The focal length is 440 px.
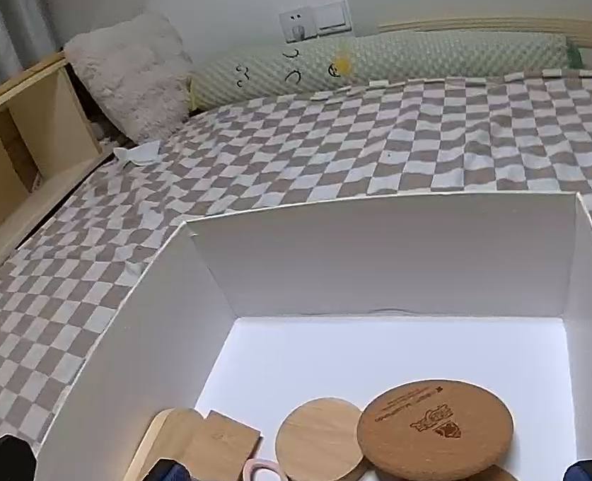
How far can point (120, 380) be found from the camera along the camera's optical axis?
0.28 m

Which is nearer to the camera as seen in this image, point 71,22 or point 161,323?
point 161,323

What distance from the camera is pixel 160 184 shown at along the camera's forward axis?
0.75 meters

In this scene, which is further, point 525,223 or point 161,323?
point 161,323

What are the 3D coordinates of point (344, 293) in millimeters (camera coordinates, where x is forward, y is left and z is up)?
(356, -39, -43)

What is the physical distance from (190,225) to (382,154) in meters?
0.33

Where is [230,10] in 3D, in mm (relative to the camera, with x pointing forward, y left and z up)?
(1030, 194, 607)

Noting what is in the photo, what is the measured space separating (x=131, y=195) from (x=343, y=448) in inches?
24.83

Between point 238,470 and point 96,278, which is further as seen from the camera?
point 96,278

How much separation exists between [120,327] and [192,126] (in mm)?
765

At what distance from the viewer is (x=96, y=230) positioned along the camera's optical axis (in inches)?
27.06

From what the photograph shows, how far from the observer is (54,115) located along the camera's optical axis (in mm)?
922

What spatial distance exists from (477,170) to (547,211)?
0.867 feet

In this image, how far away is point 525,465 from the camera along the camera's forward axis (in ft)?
0.70

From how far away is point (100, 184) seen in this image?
85.4cm

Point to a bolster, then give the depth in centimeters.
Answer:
(375, 57), 88.8 centimeters

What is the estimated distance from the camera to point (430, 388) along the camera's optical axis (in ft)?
0.89

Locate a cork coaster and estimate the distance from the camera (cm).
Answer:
[436,421], 23.6 cm

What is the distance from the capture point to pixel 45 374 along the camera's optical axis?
44.4cm
